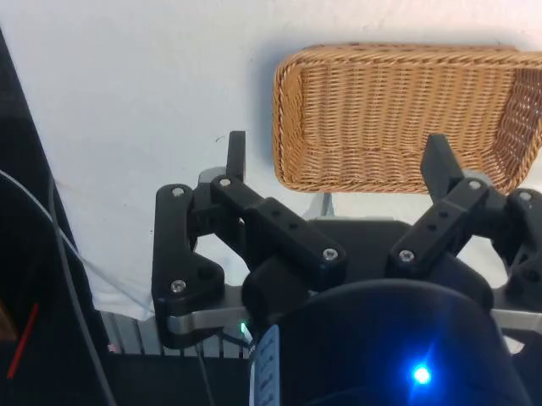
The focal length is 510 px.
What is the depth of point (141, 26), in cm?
55.7
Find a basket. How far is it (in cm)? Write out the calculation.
Pixel: (399, 114)
Endpoints: (407, 44), (407, 192)
Size in the image = 192 - 44 = 148 px
Actual size ≈ 18.0 cm
Distance = focal length × actual size / size in the image = 510 × 18.0 / 148 = 62.0 cm
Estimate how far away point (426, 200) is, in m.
0.72
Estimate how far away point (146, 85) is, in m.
0.61
